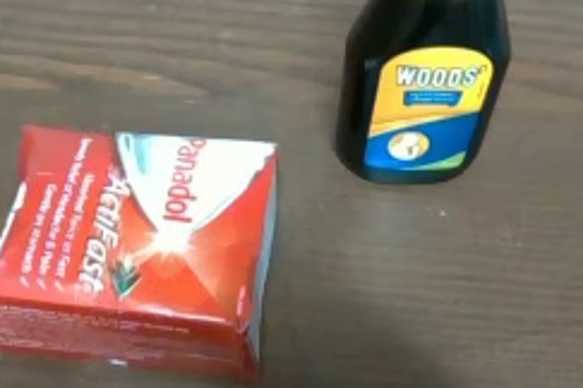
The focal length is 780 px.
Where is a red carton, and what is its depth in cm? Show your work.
Pixel: (123, 279)
Opposite edges: (3, 233), (267, 261)
Size in the image = sqrt((267 - 3)^2 + (261 - 233)^2) = 265 px
True size: about 7.8 cm
Depth = focal length * true size / size in the image = 780 * 7.8 / 265 = 23.0 cm
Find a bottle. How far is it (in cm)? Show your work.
Pixel: (428, 49)
Opposite edges: (364, 10), (505, 26)
Size in the image = sqrt((505 - 364)^2 + (26 - 10)^2) = 142 px
True size: about 4.3 cm
Depth = focal length * true size / size in the image = 780 * 4.3 / 142 = 23.6 cm
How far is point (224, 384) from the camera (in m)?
0.23
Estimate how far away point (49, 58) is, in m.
0.33
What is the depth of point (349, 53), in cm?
25.5
